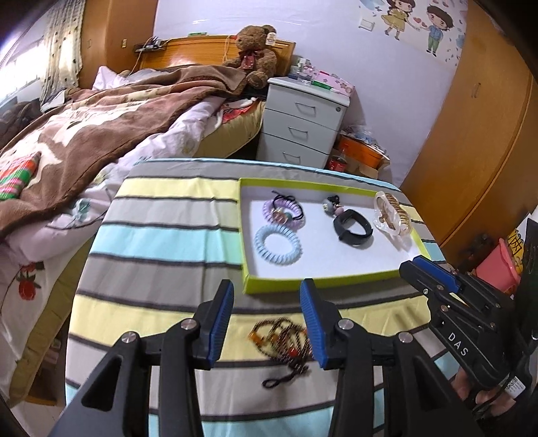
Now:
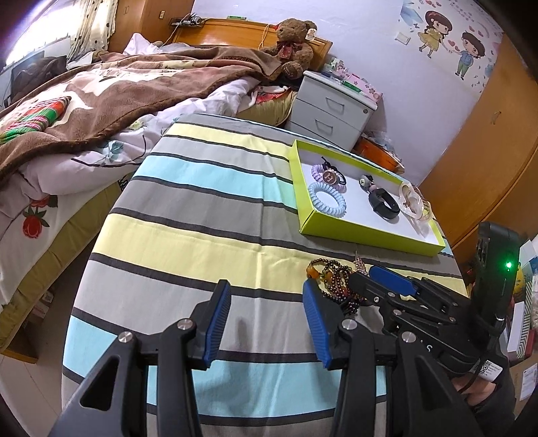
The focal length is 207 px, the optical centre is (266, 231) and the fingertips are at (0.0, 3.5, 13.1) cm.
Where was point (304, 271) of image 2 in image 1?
[247, 338]
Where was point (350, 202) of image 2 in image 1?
[308, 240]
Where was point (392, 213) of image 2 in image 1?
[362, 239]
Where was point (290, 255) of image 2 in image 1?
[232, 322]
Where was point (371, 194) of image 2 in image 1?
[335, 221]
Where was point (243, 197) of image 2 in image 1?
[185, 262]
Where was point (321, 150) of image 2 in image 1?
[272, 183]
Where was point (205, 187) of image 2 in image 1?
[149, 256]
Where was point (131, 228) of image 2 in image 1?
[93, 309]
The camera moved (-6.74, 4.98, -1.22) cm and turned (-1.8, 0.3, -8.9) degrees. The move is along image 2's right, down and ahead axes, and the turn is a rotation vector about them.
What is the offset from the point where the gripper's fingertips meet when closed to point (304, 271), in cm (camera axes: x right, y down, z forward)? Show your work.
Match in image 1: (247, 338)
Lens distortion: large, but it mostly cancels out here
Corrected for the turn = (247, 338) rotated by (1.8, -0.3, 8.9) degrees = (231, 326)
Disparity in x = 231 - 304 = -73 px
Pixels from centre = 231 - 266 = -35 px
Depth = (focal length · move right - pixels from centre · move ahead) / disparity = (207 · (-6.74) - (-35) · (-1.22)) / (-73) = (-1395.18 - 42.7) / (-73) = -1437.88 / (-73) = 19.7 cm
Right of the camera ≈ 3.8 cm
Down from the camera ≈ 3.9 cm
From the fingertips = (right, down, depth) - fingertips = (3.8, 3.9, 19.7) - (0.0, 3.5, 13.1) = (3.8, 0.4, 6.6) cm
If I closed now, would that point be between the fingertips? no
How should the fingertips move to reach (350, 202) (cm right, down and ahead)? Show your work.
Match in image 1: (308, 240)
Lens distortion: too large to triangulate
Estimated depth ≈ 27.4 cm
Right of the camera ≈ 11.9 cm
Down from the camera ≈ -4.1 cm
From the fingertips = (right, down, depth) - fingertips = (11.9, -4.1, 27.4) - (0.0, 3.5, 13.1) = (11.9, -7.6, 14.3) cm
If I closed now, would that point be between the fingertips? no
